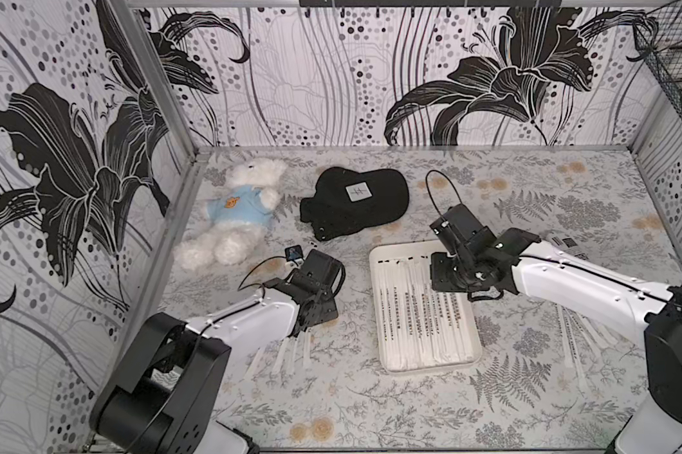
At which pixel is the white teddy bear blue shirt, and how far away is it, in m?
(240, 215), 1.018 m
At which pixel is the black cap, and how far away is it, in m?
(343, 200), 1.087 m
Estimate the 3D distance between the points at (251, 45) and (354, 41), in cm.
23.0
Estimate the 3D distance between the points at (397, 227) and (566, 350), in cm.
43.1
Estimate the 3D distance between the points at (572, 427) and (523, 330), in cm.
18.2
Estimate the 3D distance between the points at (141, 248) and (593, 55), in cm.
111.8
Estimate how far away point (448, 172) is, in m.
1.19
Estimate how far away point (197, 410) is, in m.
0.46
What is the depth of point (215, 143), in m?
1.27
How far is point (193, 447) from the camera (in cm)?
48.1
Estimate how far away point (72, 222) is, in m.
0.83
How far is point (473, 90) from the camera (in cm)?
114.1
